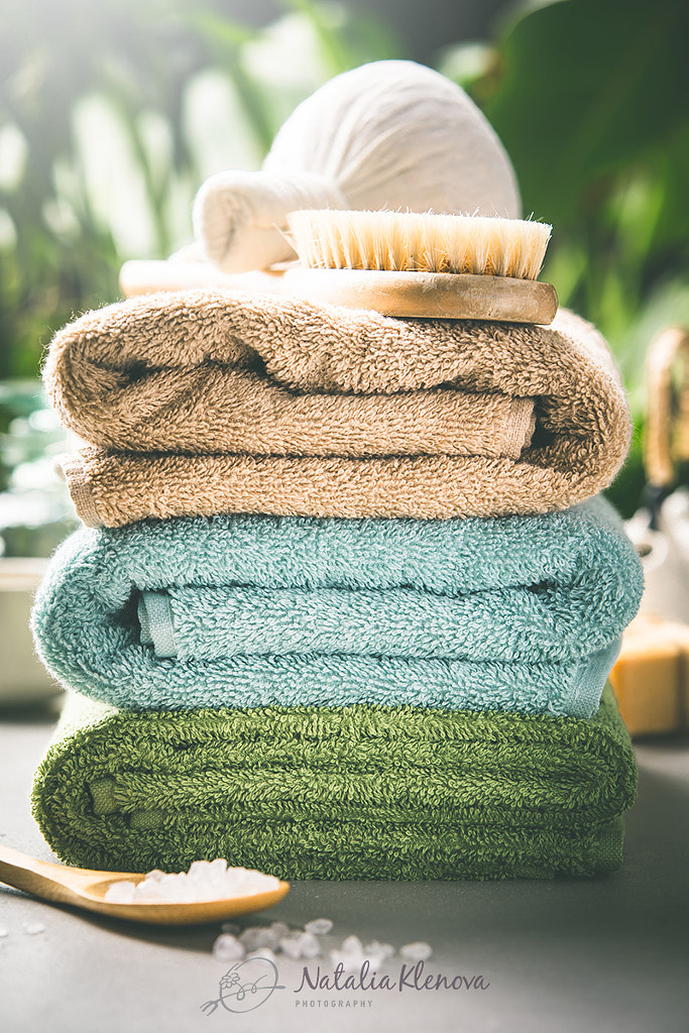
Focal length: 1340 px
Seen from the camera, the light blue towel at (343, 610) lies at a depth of 19 inches.
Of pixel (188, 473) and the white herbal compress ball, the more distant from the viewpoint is the white herbal compress ball.
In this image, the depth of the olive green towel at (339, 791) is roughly 20 inches.
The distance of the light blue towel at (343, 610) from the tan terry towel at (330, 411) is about 3 inches.
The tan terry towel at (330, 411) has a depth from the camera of 19 inches.
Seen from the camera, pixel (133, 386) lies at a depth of 18 inches.
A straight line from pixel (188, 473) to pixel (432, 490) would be 3 inches long.
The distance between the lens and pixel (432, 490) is 19 inches.
